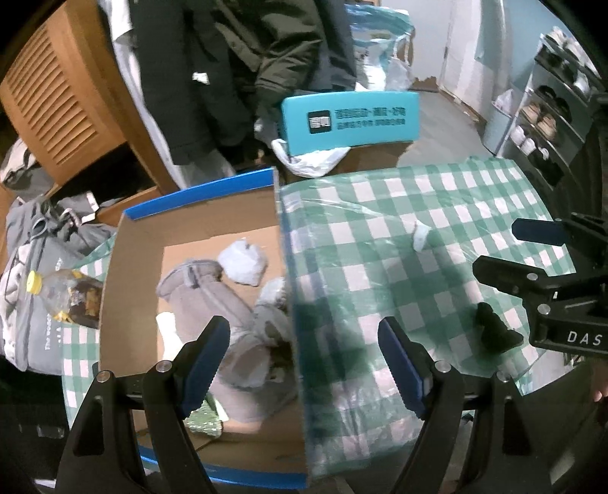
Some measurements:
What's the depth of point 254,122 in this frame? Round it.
21in

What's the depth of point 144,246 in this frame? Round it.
11in

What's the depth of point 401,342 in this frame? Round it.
3in

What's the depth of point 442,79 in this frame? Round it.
46in

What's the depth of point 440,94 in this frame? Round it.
50in

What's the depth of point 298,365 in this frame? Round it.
6in

